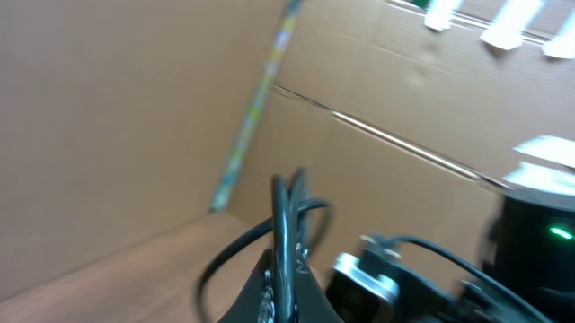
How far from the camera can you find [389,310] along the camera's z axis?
18.0 cm

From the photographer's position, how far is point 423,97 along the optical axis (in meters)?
0.697

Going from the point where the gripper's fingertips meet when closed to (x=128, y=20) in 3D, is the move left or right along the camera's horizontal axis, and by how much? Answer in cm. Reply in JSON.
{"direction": "left", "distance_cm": 24.0}

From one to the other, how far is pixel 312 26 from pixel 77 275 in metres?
0.787

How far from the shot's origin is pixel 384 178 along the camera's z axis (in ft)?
2.474

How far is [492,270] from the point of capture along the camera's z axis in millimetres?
200

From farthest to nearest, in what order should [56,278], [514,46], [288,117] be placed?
[288,117]
[514,46]
[56,278]

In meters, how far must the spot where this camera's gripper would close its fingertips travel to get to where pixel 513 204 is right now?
0.176

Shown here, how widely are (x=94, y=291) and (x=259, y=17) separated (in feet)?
2.206

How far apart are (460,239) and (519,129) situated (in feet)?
0.919

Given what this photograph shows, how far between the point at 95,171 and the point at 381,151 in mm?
627

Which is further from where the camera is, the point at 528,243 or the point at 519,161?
the point at 519,161

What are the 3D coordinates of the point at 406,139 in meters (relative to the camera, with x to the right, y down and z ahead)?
(0.293, -0.055, 0.723)

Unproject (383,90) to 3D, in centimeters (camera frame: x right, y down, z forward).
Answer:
(23.8, -18.0, 73.3)

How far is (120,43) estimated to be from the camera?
44.2cm

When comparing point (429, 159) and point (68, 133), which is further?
point (429, 159)

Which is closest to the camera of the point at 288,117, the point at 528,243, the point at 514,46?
the point at 528,243

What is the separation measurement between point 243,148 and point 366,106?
1.275ft

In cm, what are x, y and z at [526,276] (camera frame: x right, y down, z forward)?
(15.0, 7.3, 18.3)

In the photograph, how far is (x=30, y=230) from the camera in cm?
45.5

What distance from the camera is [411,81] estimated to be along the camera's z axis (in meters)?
0.705

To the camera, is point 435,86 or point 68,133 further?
point 435,86

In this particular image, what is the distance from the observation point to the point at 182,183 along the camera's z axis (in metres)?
0.738

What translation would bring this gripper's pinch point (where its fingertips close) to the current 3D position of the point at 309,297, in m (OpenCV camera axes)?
(0.006, -0.004, -0.032)

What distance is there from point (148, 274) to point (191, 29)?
0.508 metres

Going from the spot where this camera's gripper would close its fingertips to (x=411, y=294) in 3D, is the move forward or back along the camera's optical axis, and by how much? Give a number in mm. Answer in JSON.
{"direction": "forward", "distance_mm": 88}

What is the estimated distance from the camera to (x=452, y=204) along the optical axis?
0.697 meters
